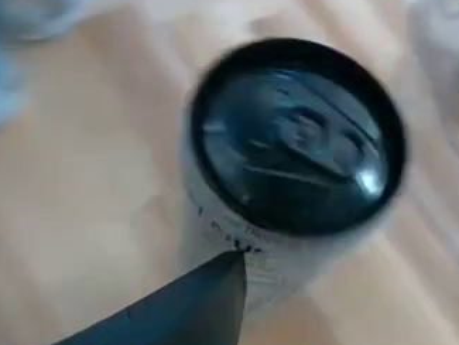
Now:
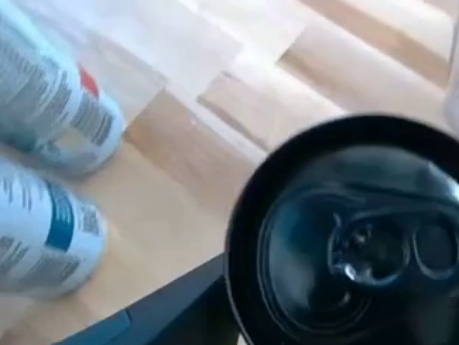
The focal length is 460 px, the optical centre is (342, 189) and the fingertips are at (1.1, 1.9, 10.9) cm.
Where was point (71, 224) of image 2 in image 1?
out of view
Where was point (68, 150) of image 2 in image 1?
[16, 10]
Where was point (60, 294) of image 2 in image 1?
out of view
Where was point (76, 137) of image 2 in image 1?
[30, 3]
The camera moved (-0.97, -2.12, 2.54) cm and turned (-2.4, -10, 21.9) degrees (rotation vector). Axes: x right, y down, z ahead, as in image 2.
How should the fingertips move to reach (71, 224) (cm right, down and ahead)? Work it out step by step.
Same point in image 1: out of view, so can't triangulate
Estimated depth ~ 21.6 cm
Right of the camera = (x - centre x) * depth / focal length = (71 - 342) * 21.6 / 460 = -12.7 cm
Down from the camera = (y - centre y) * depth / focal length = (224 - 189) * 21.6 / 460 = 1.6 cm
From the fingertips = (right, down, depth) - fingertips = (-12.7, 1.6, 21.6) - (1.1, 1.9, 10.9) = (-13.8, -0.3, 10.7) cm
Is that point where the fingertips would close? no
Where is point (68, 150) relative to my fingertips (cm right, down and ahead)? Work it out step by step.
Same point in image 1: (16, 10)
Lens distortion: small
With the camera's turn undone = (16, 10) rotated by (2.4, 10, -21.9) degrees = (80, 117)
Disparity in y = 117 - 150 = -33 px
Pixels from centre = 117 - 189 = -72 px
Depth = (focal length * move down - pixels from centre * move ahead) / disparity = (460 * (-2.12) - (-72) * 2.54) / (-33) = (-975.2 - (-182.88)) / (-33) = -792.32 / (-33) = 24.0 cm
Right of the camera = (x - centre x) * depth / focal length = (68 - 342) * 24.0 / 460 = -14.3 cm
Down from the camera = (y - centre y) * depth / focal length = (150 - 189) * 24.0 / 460 = -2.0 cm
From the fingertips = (right, down, depth) - fingertips = (-14.3, -2.0, 24.0) - (1.1, 1.9, 10.9) = (-15.4, -3.9, 13.1) cm
Is that point where the fingertips would close? no
